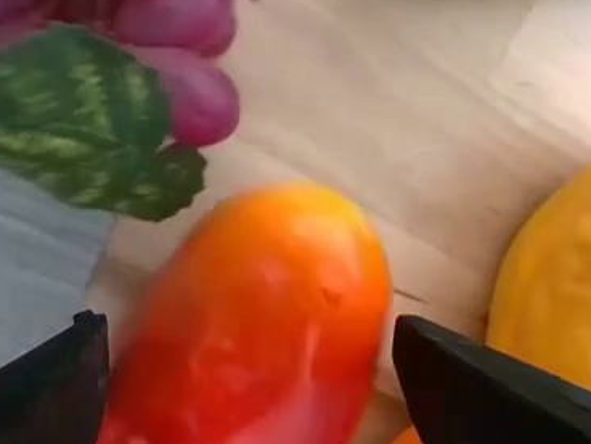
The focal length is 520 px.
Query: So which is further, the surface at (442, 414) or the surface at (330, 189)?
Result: surface at (330, 189)
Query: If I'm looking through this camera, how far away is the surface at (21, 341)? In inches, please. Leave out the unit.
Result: 5.4
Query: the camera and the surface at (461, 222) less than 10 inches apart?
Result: yep
